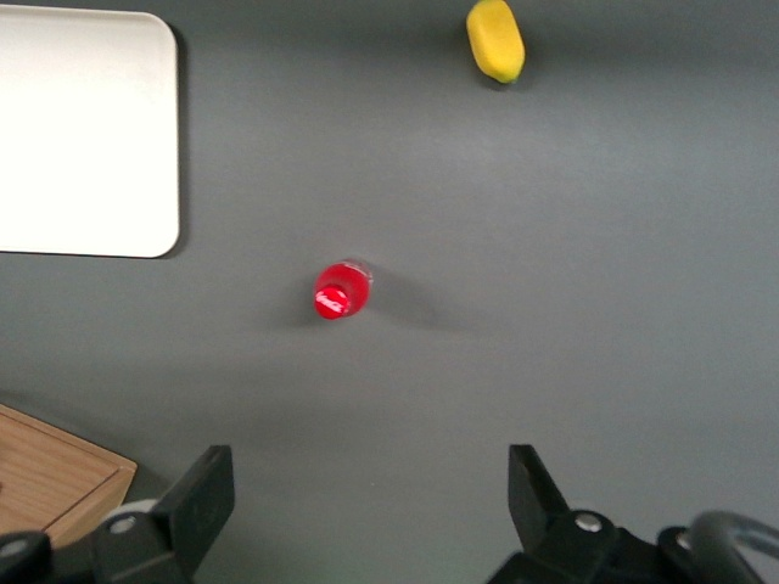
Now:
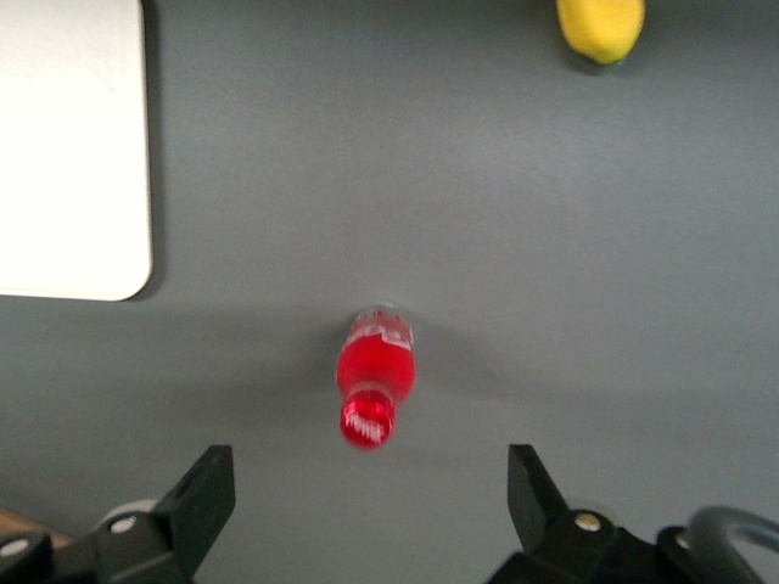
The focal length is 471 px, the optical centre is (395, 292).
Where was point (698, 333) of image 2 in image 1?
[584, 278]
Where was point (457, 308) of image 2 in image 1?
[405, 260]
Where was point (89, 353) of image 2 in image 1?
[131, 298]
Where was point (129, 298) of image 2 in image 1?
[161, 256]
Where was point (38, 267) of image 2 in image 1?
[95, 233]
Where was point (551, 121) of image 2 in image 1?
[470, 123]
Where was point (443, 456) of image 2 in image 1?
[399, 375]
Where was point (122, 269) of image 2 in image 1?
[158, 234]
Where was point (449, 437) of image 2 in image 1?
[403, 359]
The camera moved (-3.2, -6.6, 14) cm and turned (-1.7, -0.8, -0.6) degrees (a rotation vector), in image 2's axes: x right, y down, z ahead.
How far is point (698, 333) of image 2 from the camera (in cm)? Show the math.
In image 1: (584, 278)
Lens distortion: small
Corrected for the turn = (584, 278) rotated by (1.7, 0.8, 0.6) degrees = (592, 266)
Parallax in x = 592 - 698 = -106 px
Pixels from centre = 592 - 395 = 197 px
Depth = (focal length * move right - pixels from centre * move ahead) / parallax = (471 * (-3.2) - 197 * 14) / (-106) = (-1507.2 - 2758) / (-106) = -4265.2 / (-106) = 40.2 cm
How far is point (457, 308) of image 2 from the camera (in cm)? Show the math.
In image 1: (405, 260)
Lens distortion: small
Corrected for the turn = (405, 260) rotated by (1.7, 0.8, 0.6) degrees = (412, 246)
Parallax in y = 246 - 308 = -62 px
Pixels from centre = 246 - 292 = -46 px
Depth = (focal length * move down - pixels from centre * move ahead) / parallax = (471 * (-6.6) - (-46) * 14) / (-62) = (-3108.6 - (-644)) / (-62) = -2464.6 / (-62) = 39.8 cm
